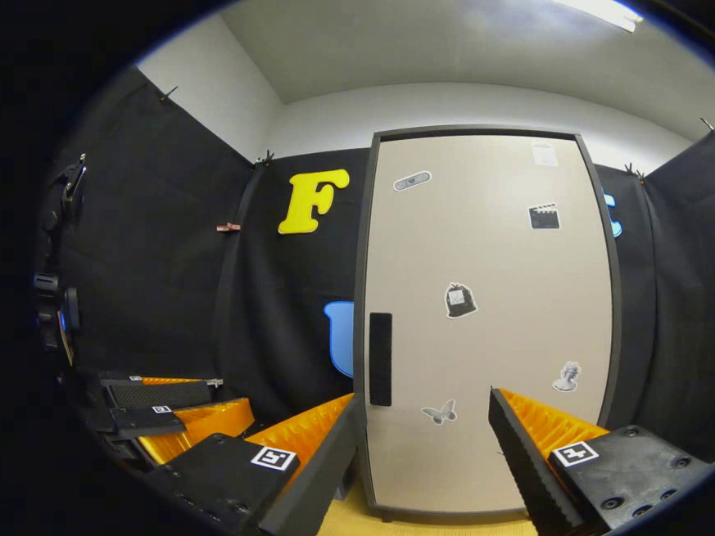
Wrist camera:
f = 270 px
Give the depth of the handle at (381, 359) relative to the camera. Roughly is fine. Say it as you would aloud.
three hundred nine millimetres
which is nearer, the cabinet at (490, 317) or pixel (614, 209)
the cabinet at (490, 317)
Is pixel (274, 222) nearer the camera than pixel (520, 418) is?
no
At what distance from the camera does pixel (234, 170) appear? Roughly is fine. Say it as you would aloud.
one thousand sixty-six millimetres
